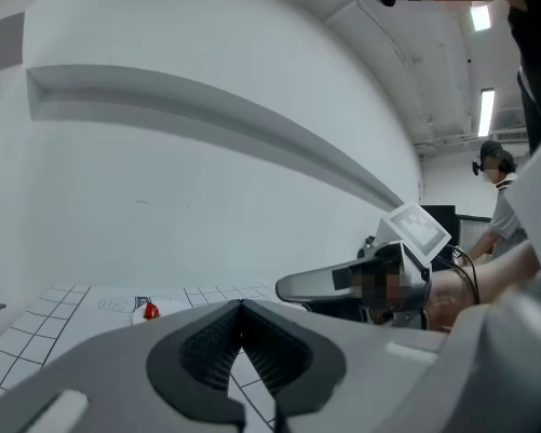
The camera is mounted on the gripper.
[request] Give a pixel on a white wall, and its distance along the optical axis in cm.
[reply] (170, 186), 53 centimeters
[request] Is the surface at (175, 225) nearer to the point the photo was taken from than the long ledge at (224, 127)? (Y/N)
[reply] Y
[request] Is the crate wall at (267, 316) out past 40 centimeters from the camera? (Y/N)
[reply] No crate wall in view, so I can't say.
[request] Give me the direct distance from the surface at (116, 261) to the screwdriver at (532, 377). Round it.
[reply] This image doesn't seem to have a screwdriver in it.
